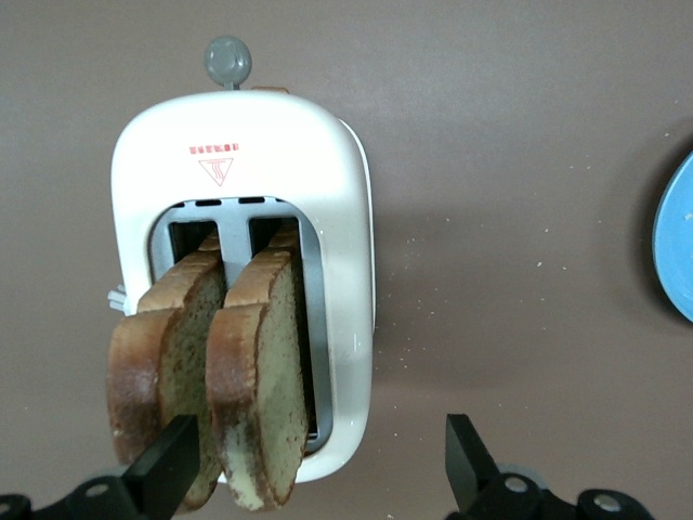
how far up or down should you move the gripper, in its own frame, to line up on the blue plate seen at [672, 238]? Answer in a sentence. The up/down move of the end effector in its own frame that lines it up with the blue plate seen at [672, 238] is 2.7 in up.
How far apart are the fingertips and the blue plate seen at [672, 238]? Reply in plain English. Straight-line range from the fingertips to the blue plate seen at [672, 238]: 13.5 in.
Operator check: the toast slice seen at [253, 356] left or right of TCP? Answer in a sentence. From the hand's current position, the toast slice seen at [253, 356] is to the left.
